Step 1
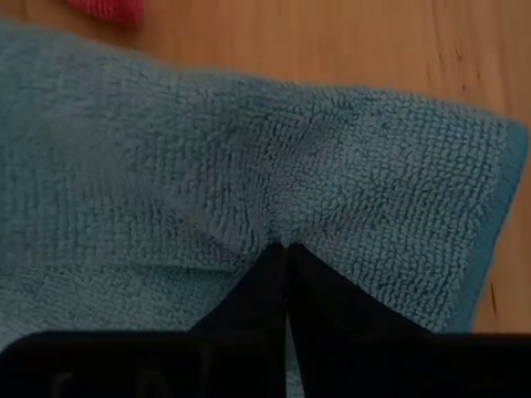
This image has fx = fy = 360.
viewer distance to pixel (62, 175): 97 mm.
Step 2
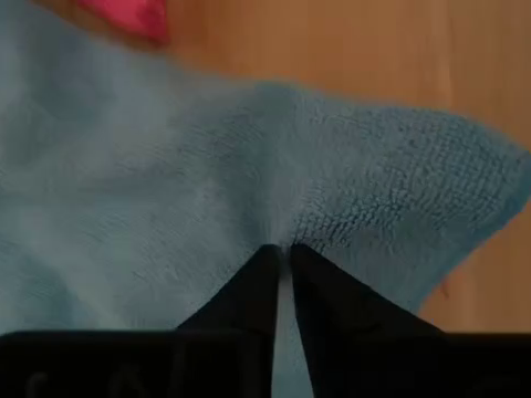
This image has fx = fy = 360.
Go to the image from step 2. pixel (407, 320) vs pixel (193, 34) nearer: Pixel (407, 320).
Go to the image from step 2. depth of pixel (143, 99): 142 mm.
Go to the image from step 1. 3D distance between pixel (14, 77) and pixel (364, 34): 96 mm.
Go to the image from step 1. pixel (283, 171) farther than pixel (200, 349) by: 64 mm.
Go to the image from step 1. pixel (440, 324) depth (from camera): 104 mm.
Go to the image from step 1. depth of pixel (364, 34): 103 mm.
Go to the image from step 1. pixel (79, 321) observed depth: 105 mm.
